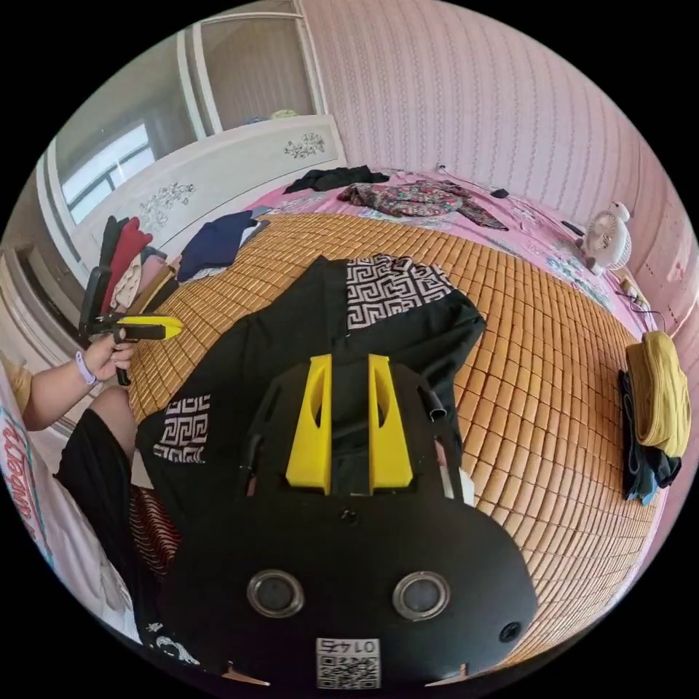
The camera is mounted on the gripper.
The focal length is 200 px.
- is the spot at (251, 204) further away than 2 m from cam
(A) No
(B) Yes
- (A)
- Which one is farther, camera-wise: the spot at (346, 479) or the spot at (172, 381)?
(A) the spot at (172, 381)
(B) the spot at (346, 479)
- (A)
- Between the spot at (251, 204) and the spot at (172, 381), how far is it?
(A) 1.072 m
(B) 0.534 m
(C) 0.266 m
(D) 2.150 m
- (A)
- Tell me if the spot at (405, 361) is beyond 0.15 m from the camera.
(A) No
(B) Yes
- (B)
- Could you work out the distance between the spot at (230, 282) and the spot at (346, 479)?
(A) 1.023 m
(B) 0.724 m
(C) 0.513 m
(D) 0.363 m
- (C)
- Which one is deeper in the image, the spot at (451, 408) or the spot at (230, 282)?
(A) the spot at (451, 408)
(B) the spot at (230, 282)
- (B)
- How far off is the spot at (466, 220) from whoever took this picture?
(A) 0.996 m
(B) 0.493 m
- (B)
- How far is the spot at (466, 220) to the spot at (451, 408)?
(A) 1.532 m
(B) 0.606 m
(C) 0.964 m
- (B)
